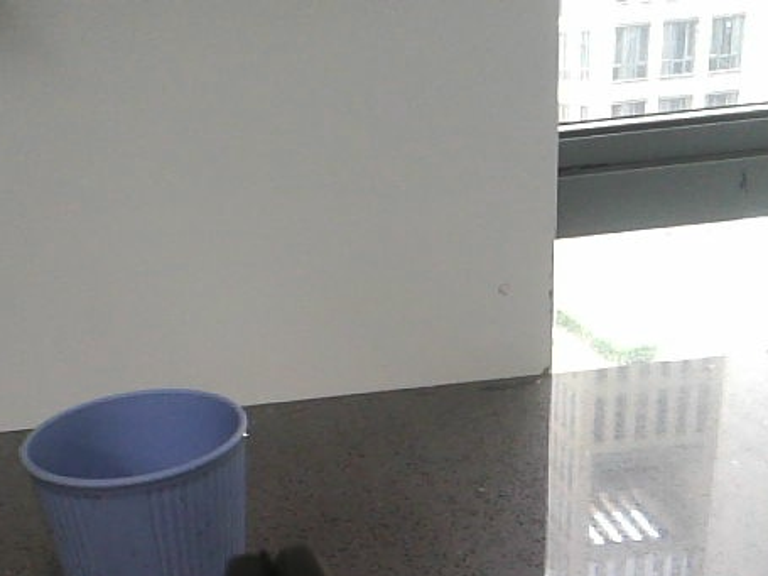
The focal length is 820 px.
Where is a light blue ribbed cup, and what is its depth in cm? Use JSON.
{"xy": [152, 499], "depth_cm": 26.8}
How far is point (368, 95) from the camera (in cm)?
52.3
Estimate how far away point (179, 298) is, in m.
0.564
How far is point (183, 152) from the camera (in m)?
0.530
